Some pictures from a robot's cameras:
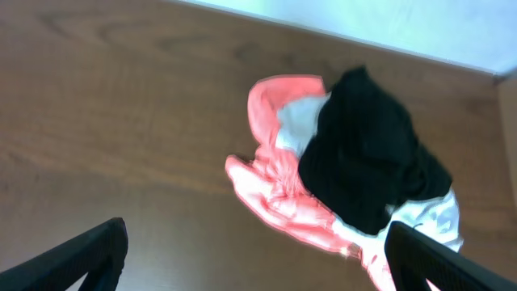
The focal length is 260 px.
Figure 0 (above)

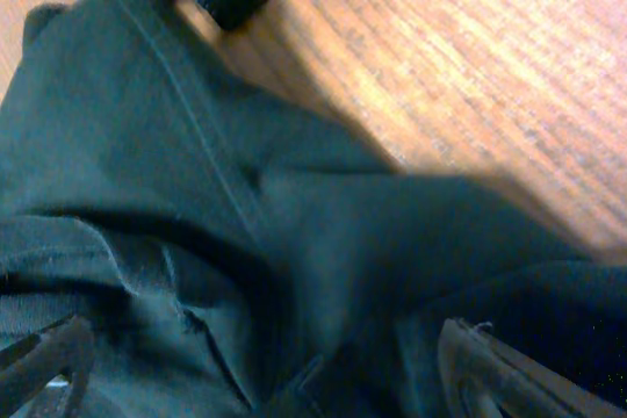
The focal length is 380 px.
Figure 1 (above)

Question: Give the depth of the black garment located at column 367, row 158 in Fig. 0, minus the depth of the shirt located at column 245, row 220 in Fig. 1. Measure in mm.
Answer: 236 millimetres

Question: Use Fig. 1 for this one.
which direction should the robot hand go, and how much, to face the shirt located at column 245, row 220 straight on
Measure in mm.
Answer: Left 7 millimetres and up 13 millimetres

